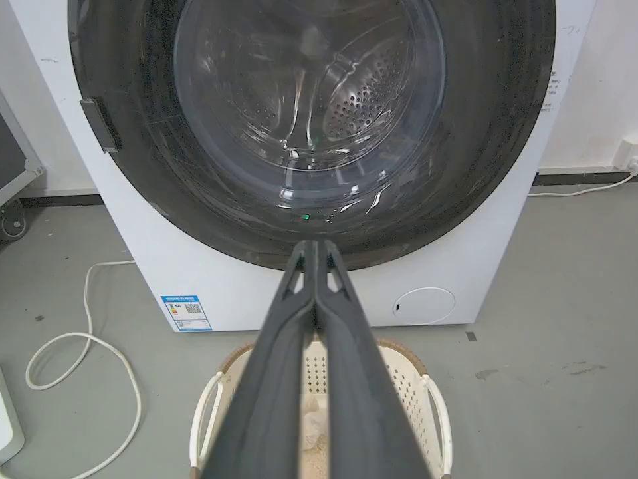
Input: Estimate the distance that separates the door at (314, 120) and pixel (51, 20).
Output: approx. 29.6 cm
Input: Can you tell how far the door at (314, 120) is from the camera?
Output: approx. 41.5 cm
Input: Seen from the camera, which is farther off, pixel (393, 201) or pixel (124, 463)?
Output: pixel (124, 463)
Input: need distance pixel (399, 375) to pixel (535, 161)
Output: approx. 34.9 cm
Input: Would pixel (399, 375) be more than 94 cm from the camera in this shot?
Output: no
